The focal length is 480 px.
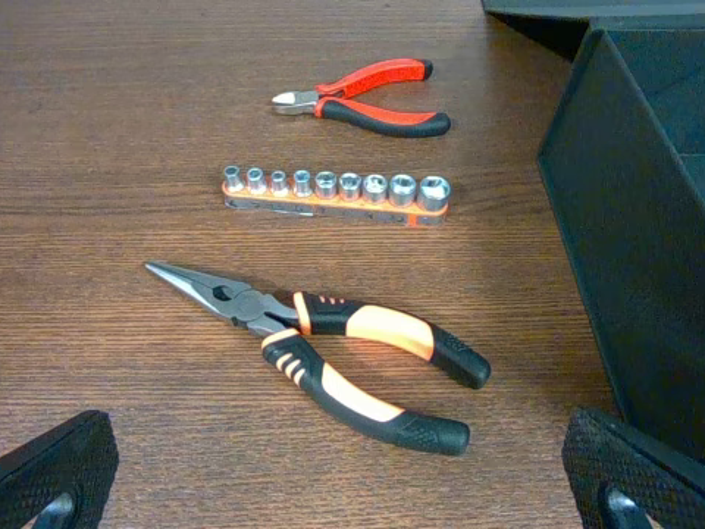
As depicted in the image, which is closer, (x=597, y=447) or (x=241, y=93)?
(x=597, y=447)

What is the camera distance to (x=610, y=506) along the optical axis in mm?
83

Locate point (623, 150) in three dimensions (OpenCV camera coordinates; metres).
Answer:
(0.119, -0.050, 0.211)

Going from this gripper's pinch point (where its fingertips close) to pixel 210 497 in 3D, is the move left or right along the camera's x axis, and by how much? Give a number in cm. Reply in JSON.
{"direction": "left", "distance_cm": 5.2}

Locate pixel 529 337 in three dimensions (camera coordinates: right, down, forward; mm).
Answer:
(82, 34, 222)

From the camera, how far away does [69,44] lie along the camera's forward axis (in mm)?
352

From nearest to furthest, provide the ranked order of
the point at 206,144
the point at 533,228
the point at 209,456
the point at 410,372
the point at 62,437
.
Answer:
the point at 62,437 → the point at 209,456 → the point at 410,372 → the point at 533,228 → the point at 206,144

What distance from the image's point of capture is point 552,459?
0.192m

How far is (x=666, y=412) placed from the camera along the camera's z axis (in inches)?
7.17

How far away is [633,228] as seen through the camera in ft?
0.666

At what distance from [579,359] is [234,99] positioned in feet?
0.847

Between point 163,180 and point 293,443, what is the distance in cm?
17.1

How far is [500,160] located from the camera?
0.286 m

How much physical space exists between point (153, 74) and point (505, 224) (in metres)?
0.261

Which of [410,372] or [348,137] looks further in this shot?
[348,137]

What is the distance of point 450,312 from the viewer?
0.752 feet

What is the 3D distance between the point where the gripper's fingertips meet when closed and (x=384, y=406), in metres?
0.096

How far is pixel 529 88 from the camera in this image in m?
0.325

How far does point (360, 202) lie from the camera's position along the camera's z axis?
0.831 ft

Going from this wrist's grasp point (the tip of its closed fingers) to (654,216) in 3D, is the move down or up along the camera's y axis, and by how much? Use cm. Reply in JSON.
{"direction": "up", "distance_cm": 5.3}

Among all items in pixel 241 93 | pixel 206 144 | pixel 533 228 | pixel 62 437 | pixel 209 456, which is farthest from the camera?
pixel 241 93

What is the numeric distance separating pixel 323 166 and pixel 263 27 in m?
0.159

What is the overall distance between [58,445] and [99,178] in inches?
9.40

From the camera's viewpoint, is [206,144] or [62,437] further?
[206,144]

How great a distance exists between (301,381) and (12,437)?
0.124 m

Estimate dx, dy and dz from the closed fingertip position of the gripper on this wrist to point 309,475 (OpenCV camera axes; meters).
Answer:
(-0.015, 0.050, 0.093)

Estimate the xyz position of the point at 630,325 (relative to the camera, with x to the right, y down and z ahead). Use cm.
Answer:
(11.8, 2.6, 20.4)
